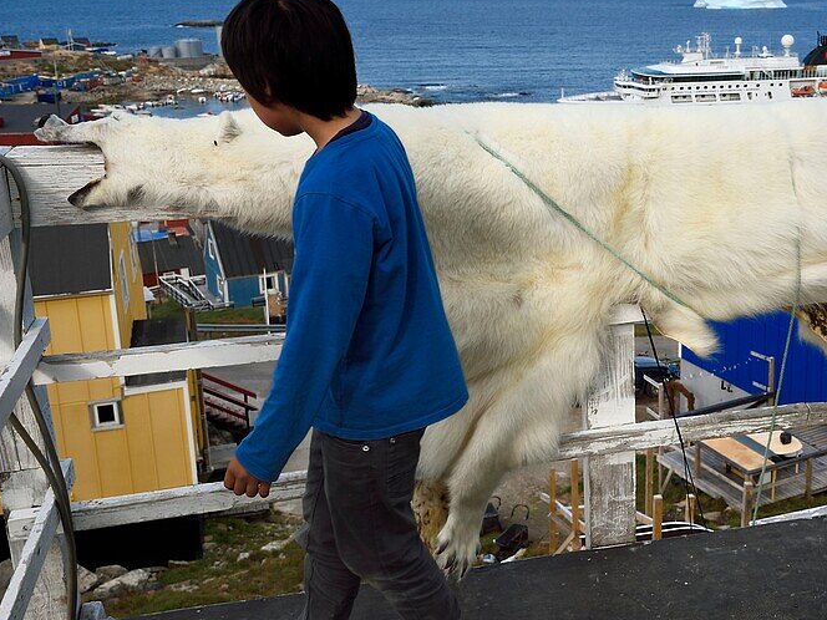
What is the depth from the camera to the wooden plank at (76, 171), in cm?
220.9
